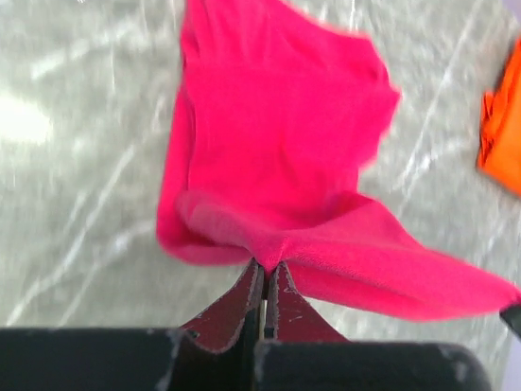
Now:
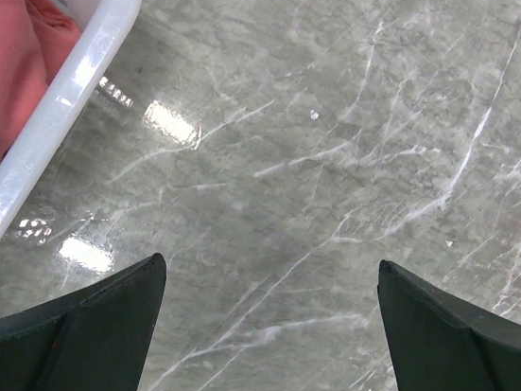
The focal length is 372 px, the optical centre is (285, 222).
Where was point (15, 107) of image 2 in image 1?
out of view
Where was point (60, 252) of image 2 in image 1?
out of view
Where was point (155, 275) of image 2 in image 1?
on the gripper
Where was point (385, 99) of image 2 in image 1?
out of view
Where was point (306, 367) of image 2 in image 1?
[175, 269]
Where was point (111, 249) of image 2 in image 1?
out of view
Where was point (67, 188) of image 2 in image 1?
out of view
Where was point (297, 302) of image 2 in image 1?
[138, 205]
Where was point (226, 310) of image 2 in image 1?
[57, 233]
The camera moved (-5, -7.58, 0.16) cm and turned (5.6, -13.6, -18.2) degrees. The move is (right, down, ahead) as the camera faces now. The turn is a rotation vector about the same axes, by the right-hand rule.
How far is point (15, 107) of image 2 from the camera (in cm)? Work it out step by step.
In image 1: out of view, so can't triangulate
Depth ≈ 17.2 cm
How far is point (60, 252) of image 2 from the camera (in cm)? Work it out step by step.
In image 1: out of view, so can't triangulate
Depth ≈ 25.2 cm
